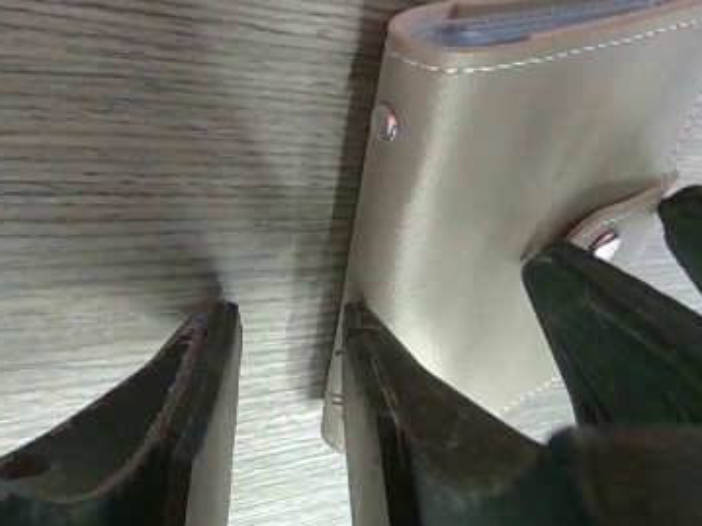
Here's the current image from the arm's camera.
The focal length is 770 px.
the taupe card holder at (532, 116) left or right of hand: right
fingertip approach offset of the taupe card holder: 15mm
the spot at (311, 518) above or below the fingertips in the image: below
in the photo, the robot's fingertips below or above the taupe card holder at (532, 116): below
